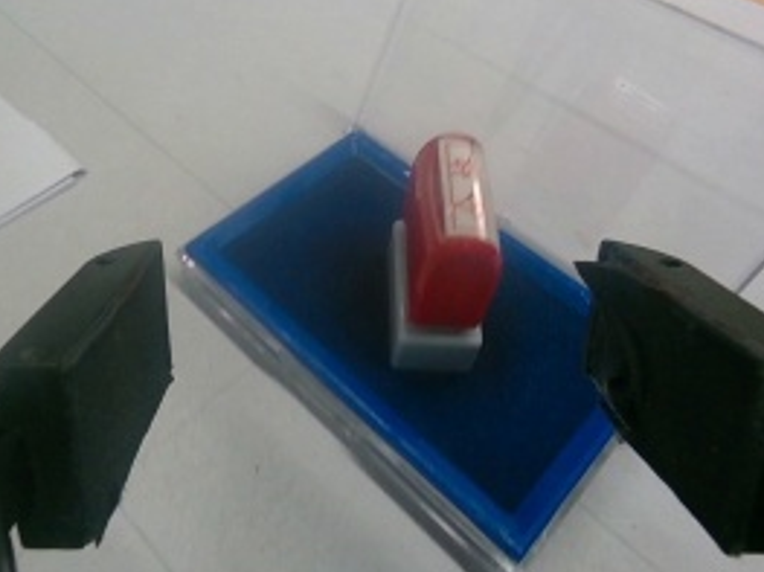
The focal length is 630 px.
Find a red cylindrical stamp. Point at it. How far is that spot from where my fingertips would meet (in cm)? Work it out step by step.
Where the fingertips would meet: pixel (371, 282), depth ≈ 11.2 cm
Red cylindrical stamp: pixel (448, 210), depth ≈ 15.1 cm
Forward = object depth - fingertip depth = 15.1 - 11.2 = 3.9 cm
Right of the fingertips ≈ 2.2 cm
Down from the fingertips ≈ -1.5 cm
Distance = √(forward² + right² + down²) = √(3.9² + 2.2² + (-1.5)²) = 4.7 cm
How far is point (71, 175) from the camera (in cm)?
24.6
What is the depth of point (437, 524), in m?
0.172
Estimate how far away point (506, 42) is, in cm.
21.2
